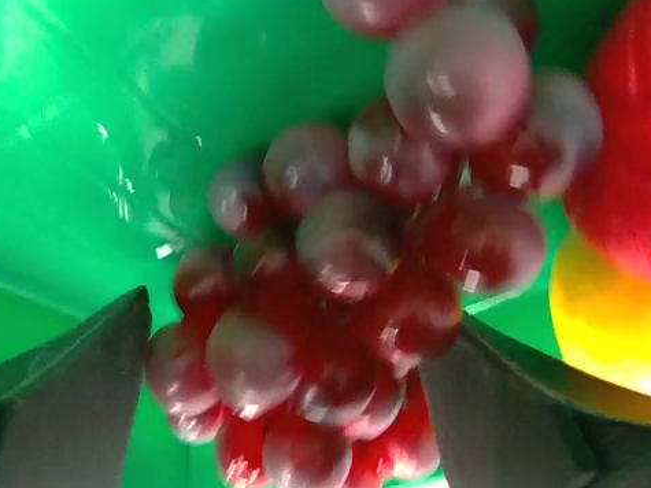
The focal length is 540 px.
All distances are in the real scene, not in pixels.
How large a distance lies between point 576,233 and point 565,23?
0.057 meters

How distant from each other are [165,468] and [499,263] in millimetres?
153

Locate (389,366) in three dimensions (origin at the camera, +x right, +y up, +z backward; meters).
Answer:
(0.013, -0.025, -0.110)

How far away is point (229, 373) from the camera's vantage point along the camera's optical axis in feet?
0.332

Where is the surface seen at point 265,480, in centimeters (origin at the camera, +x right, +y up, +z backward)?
(-1.5, -5.8, -13.2)

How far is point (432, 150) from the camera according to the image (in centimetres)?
9.0

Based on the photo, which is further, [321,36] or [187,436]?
[187,436]

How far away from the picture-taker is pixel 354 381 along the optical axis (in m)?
0.107

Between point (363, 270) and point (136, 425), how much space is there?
0.217 ft

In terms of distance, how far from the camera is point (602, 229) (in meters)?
0.098

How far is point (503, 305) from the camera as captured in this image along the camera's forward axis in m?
0.219

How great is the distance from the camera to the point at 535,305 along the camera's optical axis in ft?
0.700

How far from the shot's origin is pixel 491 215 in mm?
92

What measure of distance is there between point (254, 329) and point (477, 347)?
42 mm

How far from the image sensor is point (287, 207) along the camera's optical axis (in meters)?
0.112

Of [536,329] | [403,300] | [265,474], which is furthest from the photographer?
[536,329]

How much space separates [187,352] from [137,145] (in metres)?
0.049

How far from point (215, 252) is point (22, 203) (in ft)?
0.174

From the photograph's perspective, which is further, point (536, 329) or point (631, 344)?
point (536, 329)

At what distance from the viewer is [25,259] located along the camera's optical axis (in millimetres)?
149

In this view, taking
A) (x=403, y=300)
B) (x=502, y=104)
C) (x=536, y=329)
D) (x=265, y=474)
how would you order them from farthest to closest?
1. (x=536, y=329)
2. (x=265, y=474)
3. (x=403, y=300)
4. (x=502, y=104)

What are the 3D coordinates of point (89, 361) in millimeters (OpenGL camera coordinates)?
(-43, -21, -95)

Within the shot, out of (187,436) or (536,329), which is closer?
(187,436)
